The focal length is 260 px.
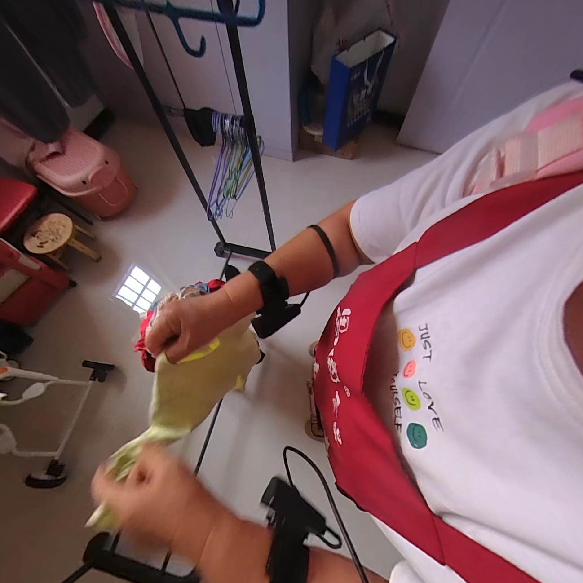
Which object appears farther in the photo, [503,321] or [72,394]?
[72,394]

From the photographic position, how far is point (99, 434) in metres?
1.237

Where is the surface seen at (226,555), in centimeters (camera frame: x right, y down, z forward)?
(-5.3, 21.5, 20.9)

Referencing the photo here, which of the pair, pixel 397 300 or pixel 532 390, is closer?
pixel 532 390

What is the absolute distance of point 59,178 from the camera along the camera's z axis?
4.524ft

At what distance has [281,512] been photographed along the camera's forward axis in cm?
26.8

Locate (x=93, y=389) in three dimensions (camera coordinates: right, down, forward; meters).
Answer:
(-0.950, 0.470, 1.230)

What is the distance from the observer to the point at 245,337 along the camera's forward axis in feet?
1.646

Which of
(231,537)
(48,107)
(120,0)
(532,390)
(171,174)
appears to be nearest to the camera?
(532,390)

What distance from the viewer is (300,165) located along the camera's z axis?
184.5 cm

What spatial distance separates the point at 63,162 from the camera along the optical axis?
1.433 metres

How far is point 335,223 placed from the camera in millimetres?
343

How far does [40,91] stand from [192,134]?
382mm

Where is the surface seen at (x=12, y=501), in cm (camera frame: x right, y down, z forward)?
(-109.2, 82.0, 100.4)

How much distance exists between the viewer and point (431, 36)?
188.0 centimetres

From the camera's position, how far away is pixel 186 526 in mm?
216

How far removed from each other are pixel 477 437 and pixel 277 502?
0.226 meters

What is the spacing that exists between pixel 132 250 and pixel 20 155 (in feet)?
2.533

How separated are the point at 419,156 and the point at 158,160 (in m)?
2.004

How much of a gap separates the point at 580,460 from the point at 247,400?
1.337 m

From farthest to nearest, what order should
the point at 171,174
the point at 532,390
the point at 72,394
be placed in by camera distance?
1. the point at 171,174
2. the point at 72,394
3. the point at 532,390

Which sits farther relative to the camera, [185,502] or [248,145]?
[248,145]

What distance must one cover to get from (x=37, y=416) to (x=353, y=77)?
2180 mm
